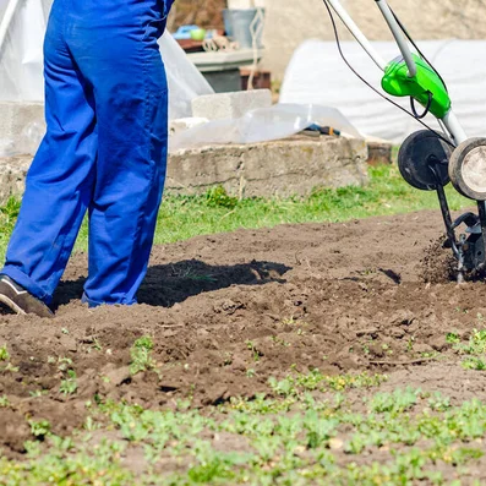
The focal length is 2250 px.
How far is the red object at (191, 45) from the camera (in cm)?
2617.2
